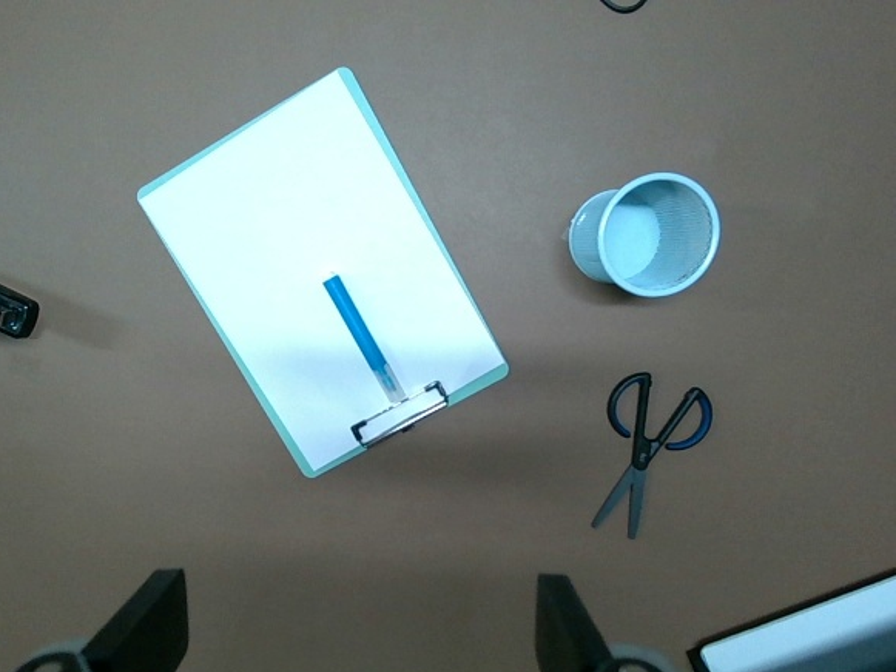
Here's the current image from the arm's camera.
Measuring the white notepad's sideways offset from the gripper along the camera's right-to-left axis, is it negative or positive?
positive
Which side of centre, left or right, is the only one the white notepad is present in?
left
